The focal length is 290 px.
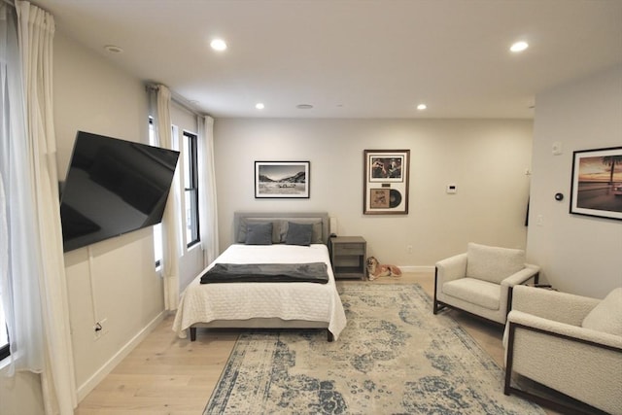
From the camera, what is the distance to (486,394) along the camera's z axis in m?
2.19

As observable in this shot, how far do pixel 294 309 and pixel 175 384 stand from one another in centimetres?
115

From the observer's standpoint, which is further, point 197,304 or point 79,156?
point 197,304

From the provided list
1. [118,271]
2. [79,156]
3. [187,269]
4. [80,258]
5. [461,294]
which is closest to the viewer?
[79,156]

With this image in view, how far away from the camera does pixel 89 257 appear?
89.3 inches

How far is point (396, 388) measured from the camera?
7.39 feet

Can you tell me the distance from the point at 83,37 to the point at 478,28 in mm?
2786

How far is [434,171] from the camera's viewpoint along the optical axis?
4.98 metres

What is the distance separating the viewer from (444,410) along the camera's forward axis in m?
2.03

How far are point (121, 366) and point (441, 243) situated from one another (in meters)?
4.77

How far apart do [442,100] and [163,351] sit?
4.27 m

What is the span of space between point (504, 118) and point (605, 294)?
10.3 ft

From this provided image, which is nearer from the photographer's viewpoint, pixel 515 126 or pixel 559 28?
pixel 559 28

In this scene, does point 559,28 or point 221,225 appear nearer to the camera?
point 559,28

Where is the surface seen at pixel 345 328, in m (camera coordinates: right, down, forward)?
(0.38, 1.32, 3.16)

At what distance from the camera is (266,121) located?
4.87 metres

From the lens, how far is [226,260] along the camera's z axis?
3.68 m

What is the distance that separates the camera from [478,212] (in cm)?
503

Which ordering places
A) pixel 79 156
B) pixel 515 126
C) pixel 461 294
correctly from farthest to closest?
pixel 515 126 → pixel 461 294 → pixel 79 156

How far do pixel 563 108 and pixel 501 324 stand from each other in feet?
7.87

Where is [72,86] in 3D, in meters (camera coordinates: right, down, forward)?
(-1.75, -0.88, 2.12)

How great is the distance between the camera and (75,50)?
2.15m

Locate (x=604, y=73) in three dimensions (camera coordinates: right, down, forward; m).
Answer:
(2.77, -1.27, 2.74)
